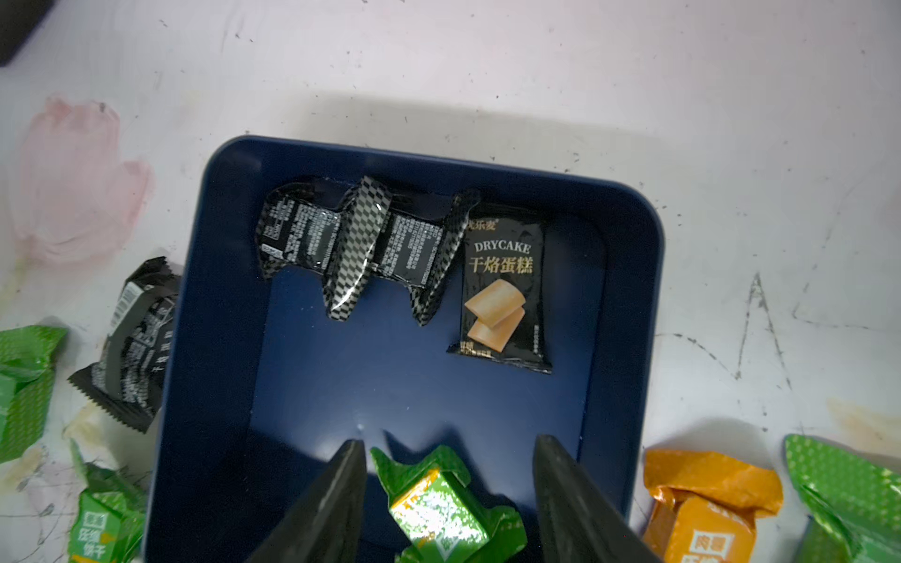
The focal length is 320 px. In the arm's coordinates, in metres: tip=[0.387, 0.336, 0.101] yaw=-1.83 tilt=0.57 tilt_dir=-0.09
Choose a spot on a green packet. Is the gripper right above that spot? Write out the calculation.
Green packet: pixel (455, 530)
Spot straight below the gripper: (462, 391)
Offset right in the picture ≈ -0.003 m
Offset up in the picture ≈ -0.056 m
Picture right, in the arm's axes = (cos(yaw), sin(yaw)) = (cos(-1.83), sin(-1.83)) = (-0.256, -0.967)
Picture up, in the arm's axes = (-sin(yaw), cos(yaw)) = (0.967, -0.256)
Move = offset right · picture right + offset up · picture up = -0.003 · (-0.256, -0.967) + (-0.056) · (0.967, -0.256) = (-0.053, 0.017) m
New position = tip + move = (0.387, 0.336) + (-0.053, 0.017) = (0.334, 0.353) m
Distance to move = √((-0.053)² + 0.017²) = 0.056 m
Lined up (within 0.02 m)? 0.056 ≥ 0.02, so no
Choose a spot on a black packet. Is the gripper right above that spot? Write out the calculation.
Black packet: pixel (502, 319)
Spot straight below the gripper: (462, 391)
Offset right in the picture ≈ 0.020 m
Offset up in the picture ≈ 0.037 m
Picture right, in the arm's axes = (cos(yaw), sin(yaw)) = (cos(-1.83), sin(-1.83)) = (-0.256, -0.967)
Picture up, in the arm's axes = (-sin(yaw), cos(yaw)) = (0.967, -0.256)
Move = offset right · picture right + offset up · picture up = 0.020 · (-0.256, -0.967) + 0.037 · (0.967, -0.256) = (0.031, -0.029) m
New position = tip + move = (0.387, 0.336) + (0.031, -0.029) = (0.418, 0.307) m
Distance to move = √(0.031² + (-0.029)²) = 0.042 m
Lined up (within 0.02 m)? 0.042 ≥ 0.02, so no
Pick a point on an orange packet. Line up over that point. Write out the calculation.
Orange packet: pixel (714, 493)
Spot straight below the gripper: (462, 391)
Offset right in the picture ≈ 0.116 m
Offset up in the picture ≈ -0.035 m
Picture right, in the arm's axes = (cos(yaw), sin(yaw)) = (cos(-1.83), sin(-1.83)) = (-0.256, -0.967)
Picture up, in the arm's axes = (-sin(yaw), cos(yaw)) = (0.967, -0.256)
Move = offset right · picture right + offset up · picture up = 0.116 · (-0.256, -0.967) + (-0.035) · (0.967, -0.256) = (-0.064, -0.103) m
New position = tip + move = (0.387, 0.336) + (-0.064, -0.103) = (0.323, 0.233) m
Distance to move = √((-0.064)² + (-0.103)²) = 0.121 m
Already lined up (within 0.02 m)? 0.121 ≥ 0.02, so no
